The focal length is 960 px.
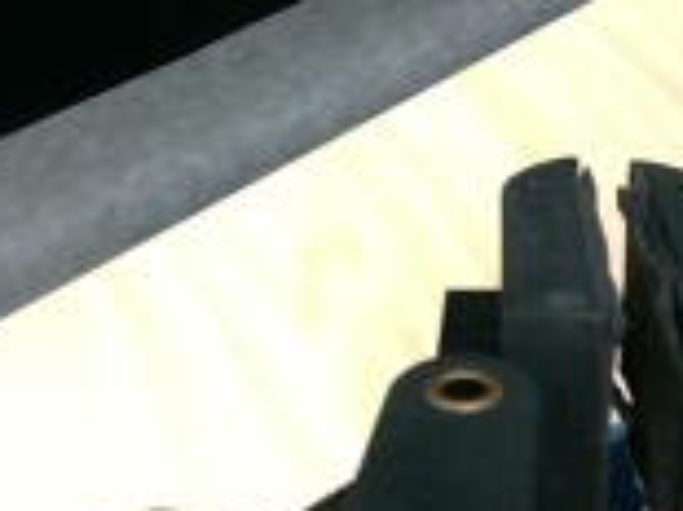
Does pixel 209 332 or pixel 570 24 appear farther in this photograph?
pixel 570 24

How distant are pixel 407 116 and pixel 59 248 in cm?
98.2

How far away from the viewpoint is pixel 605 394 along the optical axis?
8.1 cm

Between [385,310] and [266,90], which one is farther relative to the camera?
[266,90]

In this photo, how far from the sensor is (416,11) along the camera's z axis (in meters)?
1.315

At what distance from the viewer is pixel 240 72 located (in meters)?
1.338

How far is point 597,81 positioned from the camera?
0.310 m

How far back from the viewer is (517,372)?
0.072m

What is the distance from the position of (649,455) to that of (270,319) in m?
0.211

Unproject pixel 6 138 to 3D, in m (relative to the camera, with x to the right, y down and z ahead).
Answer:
(-0.441, -0.161, 1.381)

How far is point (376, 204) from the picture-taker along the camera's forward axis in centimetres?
30.8

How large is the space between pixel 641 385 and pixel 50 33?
1.165 m

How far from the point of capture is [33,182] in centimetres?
132.2

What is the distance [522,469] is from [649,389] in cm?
2.9

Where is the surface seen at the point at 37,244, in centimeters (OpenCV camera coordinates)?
(-36.1, -1.7, 125.7)

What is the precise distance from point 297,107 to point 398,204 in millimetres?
985

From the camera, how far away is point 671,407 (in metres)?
0.080

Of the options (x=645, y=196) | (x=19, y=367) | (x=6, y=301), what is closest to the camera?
(x=645, y=196)

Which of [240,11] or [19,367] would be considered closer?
[19,367]

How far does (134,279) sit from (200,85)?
3.480 feet

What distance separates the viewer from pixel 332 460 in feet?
0.859

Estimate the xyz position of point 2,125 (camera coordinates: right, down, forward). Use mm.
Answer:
(-410, -164, 1267)

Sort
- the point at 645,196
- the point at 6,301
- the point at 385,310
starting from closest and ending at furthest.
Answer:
the point at 645,196 < the point at 385,310 < the point at 6,301
